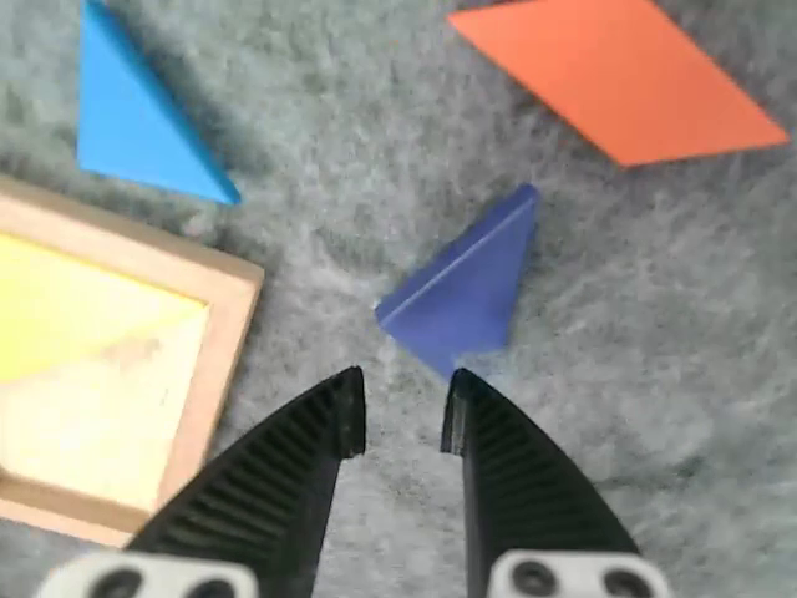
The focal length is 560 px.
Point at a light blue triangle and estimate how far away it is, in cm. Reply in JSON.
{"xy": [137, 137], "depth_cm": 11.9}
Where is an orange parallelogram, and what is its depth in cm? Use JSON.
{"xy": [613, 65], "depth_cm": 11.3}
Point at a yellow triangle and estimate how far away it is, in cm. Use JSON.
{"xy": [67, 308], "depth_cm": 14.4}
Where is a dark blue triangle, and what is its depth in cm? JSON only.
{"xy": [452, 310], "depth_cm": 14.5}
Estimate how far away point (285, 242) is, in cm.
14.3
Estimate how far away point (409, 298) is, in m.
0.143
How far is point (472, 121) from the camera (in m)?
0.127
